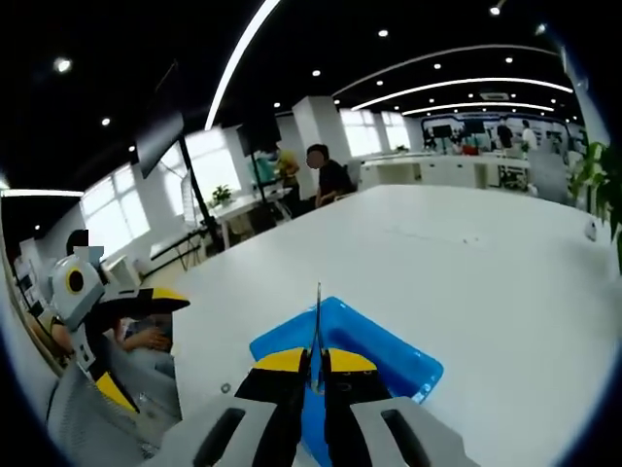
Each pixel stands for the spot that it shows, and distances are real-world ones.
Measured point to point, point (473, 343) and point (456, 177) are 251.5 cm apart.
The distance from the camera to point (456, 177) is 192.6 cm.
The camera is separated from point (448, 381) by 14.6 cm.
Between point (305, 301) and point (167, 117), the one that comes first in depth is point (305, 301).
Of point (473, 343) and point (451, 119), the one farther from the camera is point (451, 119).
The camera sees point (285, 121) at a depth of 417.0 cm.
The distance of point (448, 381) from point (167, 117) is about 105.8 cm.
